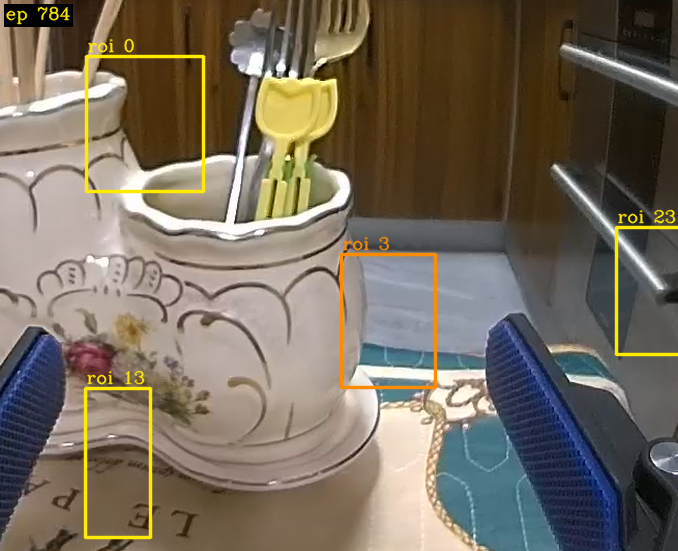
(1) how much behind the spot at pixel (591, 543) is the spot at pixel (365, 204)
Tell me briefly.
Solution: Roughly 1606 mm farther from the camera.
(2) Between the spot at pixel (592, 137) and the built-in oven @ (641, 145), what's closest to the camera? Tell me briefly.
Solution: Closer: the built-in oven @ (641, 145)
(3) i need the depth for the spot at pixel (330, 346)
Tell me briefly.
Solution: About 217 mm from the camera.
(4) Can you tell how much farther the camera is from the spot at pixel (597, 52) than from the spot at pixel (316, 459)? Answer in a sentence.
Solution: Depth difference is 681 mm.
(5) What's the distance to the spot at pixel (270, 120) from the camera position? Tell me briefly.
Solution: About 238 mm from the camera.
